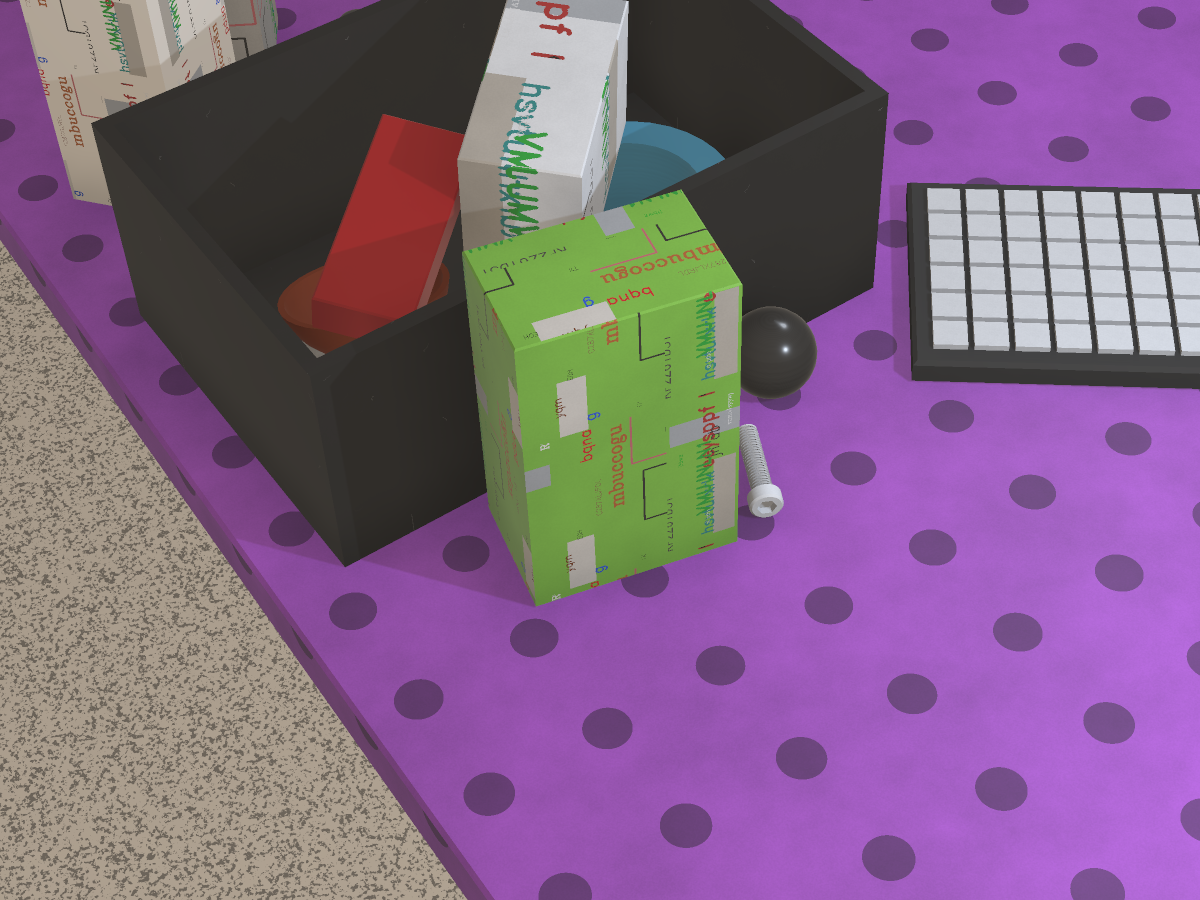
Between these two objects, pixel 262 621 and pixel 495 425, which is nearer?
pixel 495 425

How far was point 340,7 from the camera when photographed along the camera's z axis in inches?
49.45

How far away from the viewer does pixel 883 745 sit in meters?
0.90

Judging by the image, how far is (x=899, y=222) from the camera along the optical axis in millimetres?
1118

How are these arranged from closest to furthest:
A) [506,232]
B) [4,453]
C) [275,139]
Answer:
[506,232] → [275,139] → [4,453]

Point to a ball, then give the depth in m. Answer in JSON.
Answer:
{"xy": [775, 352], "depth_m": 1.006}

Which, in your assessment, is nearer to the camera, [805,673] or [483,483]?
[805,673]

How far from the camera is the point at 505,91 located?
0.98 metres

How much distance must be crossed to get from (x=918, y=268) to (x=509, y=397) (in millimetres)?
282

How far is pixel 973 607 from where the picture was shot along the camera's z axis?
950 mm

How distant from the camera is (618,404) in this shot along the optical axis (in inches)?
34.87

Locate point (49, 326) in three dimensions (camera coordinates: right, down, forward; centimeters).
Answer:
(-52.3, -11.7, 210.6)

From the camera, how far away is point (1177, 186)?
112.9 cm

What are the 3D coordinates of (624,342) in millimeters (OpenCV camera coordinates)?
(10, -42, 862)

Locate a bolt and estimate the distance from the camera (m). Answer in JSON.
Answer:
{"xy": [758, 475], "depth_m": 0.989}

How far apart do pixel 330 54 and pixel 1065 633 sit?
434mm

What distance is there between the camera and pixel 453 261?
3.623 ft

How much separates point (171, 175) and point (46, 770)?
0.85 meters

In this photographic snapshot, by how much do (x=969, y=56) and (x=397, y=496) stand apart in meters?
0.44
